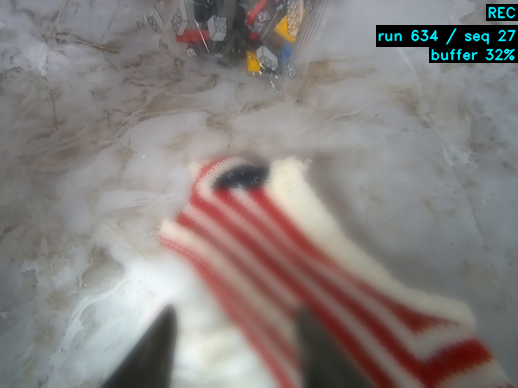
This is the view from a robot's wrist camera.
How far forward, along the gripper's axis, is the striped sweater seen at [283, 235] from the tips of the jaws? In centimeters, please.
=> 4.1
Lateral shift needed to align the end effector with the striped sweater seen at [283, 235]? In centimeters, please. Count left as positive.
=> -2.9
